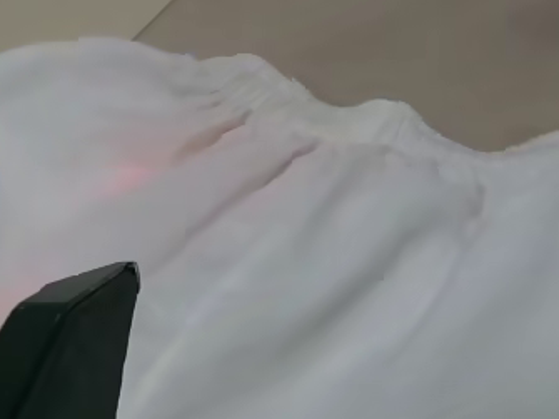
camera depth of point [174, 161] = 0.29 m
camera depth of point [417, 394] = 0.20 m
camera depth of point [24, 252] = 0.26 m
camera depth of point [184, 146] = 0.30 m
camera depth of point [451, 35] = 0.37 m
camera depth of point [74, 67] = 0.32 m
